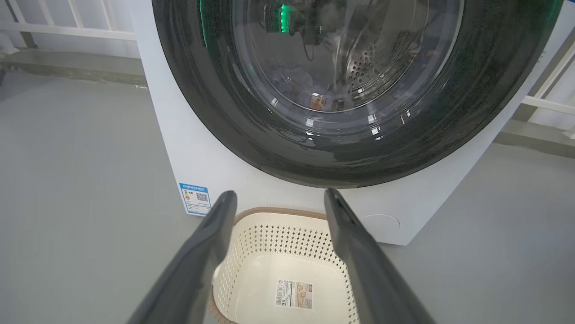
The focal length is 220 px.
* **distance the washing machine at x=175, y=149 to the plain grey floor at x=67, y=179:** 48.7 cm
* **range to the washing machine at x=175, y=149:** 42.6 cm
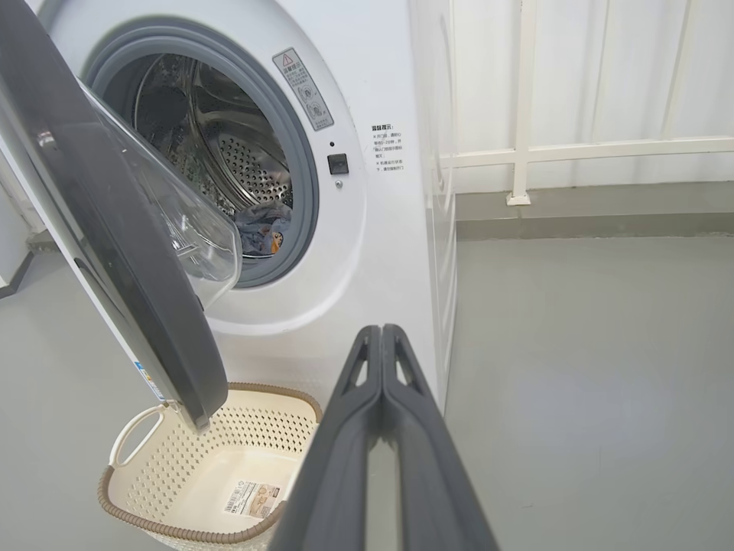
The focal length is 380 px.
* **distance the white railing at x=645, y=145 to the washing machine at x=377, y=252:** 100.5 cm
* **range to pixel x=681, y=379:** 61.8 cm
